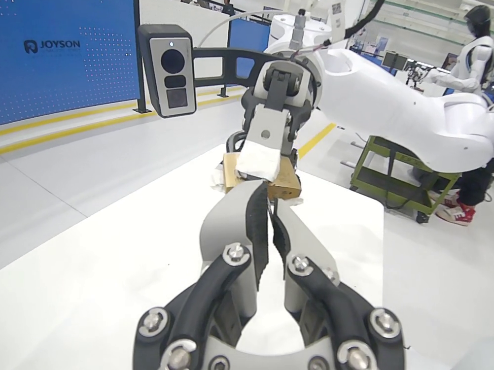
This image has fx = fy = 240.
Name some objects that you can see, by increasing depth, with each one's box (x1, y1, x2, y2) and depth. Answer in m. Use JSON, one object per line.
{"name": "green utility cart", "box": [350, 136, 461, 224], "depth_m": 1.881}
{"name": "red sneaker", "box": [435, 203, 475, 226], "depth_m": 1.925}
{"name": "red sneaker", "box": [428, 191, 459, 208], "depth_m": 2.026}
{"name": "blue partition panel", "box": [229, 19, 270, 77], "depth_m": 3.407}

